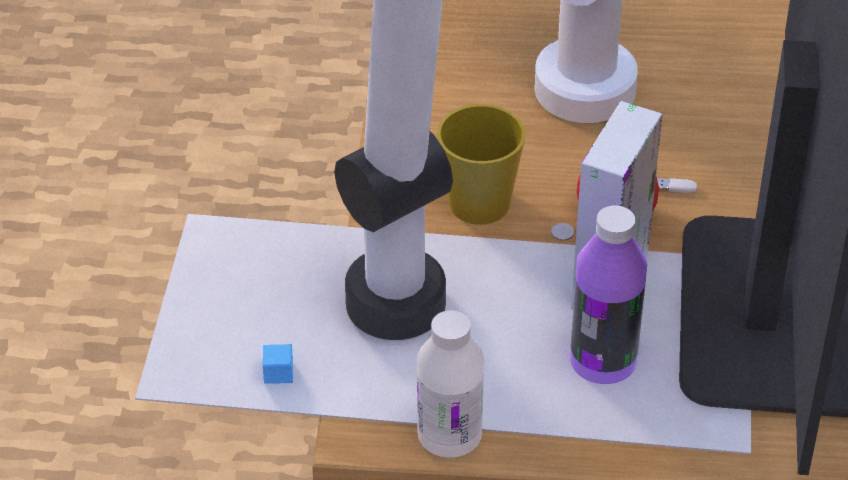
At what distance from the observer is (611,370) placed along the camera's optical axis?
5.511ft

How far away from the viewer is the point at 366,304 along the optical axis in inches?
67.28

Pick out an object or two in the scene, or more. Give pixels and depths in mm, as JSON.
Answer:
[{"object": "bottle", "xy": [608, 300], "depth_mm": 1621}]

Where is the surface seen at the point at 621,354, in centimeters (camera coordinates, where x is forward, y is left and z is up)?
(166.9, -16.2, -9.4)

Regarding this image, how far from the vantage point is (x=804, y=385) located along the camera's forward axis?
1490mm

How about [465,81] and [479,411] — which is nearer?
[479,411]

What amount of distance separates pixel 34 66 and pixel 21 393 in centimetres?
62.7

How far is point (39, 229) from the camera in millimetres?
2710

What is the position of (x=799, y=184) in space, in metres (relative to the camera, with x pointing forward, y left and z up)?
(1.599, -0.295, 0.044)

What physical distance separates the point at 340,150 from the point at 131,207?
0.984ft

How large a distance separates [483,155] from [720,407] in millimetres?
334

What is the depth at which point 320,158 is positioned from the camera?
280.6 cm

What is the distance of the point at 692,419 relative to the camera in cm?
166.5

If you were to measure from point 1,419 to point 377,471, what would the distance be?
38.17 inches

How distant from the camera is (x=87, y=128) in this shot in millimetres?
2852

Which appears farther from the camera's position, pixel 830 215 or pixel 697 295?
pixel 697 295

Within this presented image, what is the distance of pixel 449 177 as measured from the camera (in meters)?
1.640

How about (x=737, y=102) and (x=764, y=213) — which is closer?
(x=764, y=213)
